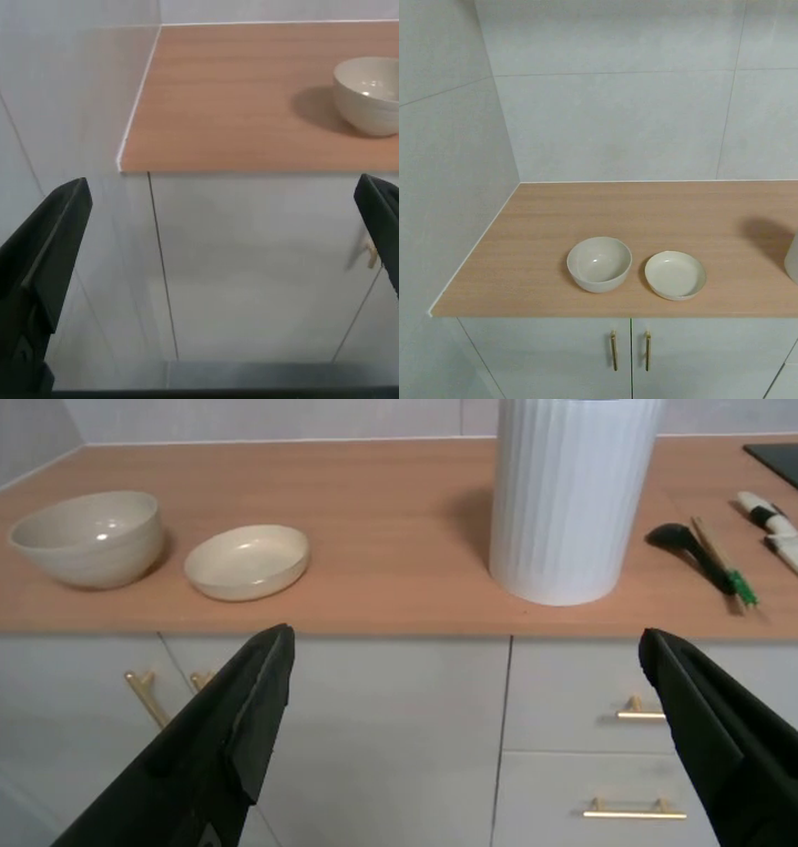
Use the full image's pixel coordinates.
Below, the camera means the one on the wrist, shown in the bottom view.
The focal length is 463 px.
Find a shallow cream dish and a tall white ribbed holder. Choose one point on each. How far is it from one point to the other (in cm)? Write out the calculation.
Shallow cream dish: pixel (249, 560), depth ≈ 53.3 cm
Tall white ribbed holder: pixel (572, 491), depth ≈ 38.1 cm
Gap across the image ≈ 33.1 cm
Depth gap = 53.3 − 38.1 = 15.2 cm
Distance = √(gap across the image² + depth gap²) = √(33.1² + 15.2²) = 36.4 cm
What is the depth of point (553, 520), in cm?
40.0
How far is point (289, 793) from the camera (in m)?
0.708
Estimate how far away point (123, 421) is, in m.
0.868
